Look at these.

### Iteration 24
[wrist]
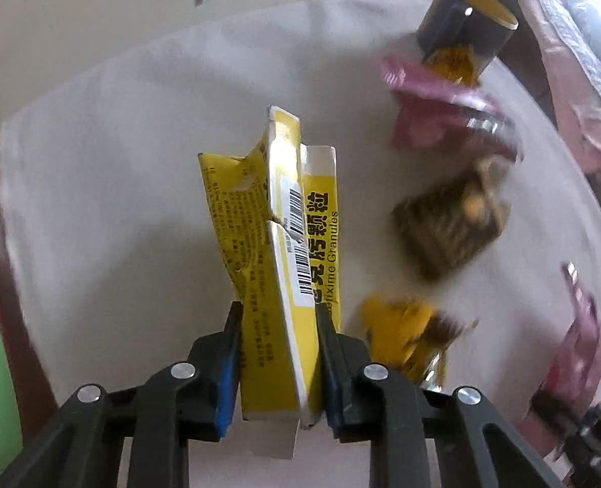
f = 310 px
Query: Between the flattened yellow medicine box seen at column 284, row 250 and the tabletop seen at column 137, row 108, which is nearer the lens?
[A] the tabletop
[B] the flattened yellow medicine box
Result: B
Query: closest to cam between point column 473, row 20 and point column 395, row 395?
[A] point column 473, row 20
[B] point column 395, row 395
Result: B
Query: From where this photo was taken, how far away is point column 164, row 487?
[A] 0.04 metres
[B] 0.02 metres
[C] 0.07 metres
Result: A
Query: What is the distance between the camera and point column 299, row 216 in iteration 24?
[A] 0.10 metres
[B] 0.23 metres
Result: A

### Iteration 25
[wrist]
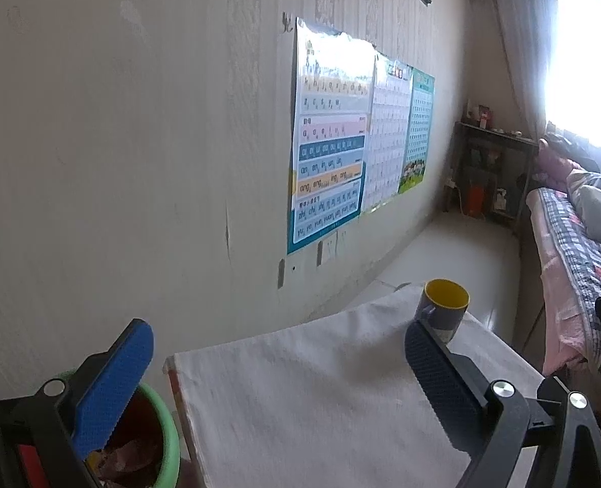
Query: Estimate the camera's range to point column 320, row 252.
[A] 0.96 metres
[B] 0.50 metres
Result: A
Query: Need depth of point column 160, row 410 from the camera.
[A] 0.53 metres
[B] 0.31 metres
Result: B
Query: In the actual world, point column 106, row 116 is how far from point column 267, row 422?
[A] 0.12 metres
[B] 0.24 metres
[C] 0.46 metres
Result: C
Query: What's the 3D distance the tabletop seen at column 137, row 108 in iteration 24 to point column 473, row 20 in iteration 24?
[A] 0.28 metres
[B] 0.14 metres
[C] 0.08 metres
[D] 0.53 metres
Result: A
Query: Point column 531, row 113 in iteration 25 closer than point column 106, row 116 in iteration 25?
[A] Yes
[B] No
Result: B
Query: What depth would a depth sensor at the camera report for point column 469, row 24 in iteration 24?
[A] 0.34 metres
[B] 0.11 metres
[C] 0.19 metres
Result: C
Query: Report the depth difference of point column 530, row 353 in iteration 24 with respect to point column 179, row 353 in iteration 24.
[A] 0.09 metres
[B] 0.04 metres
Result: B
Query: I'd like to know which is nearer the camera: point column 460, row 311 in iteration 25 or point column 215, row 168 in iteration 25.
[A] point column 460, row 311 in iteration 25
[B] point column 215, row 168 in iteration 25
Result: A
